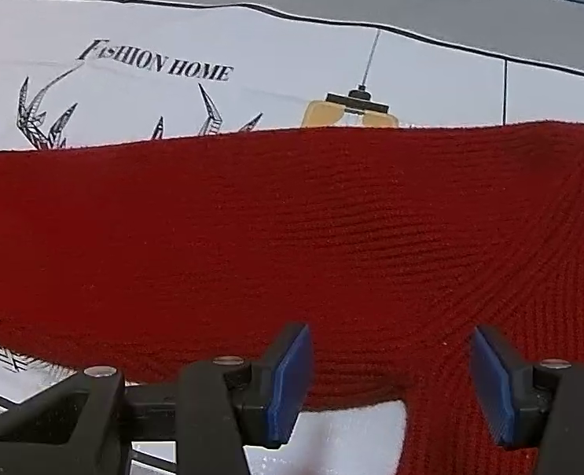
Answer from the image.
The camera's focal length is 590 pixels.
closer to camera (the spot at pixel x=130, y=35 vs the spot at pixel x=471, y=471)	the spot at pixel x=471, y=471
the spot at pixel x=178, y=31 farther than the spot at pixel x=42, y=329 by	5.0 in
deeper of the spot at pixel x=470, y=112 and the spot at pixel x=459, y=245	the spot at pixel x=470, y=112
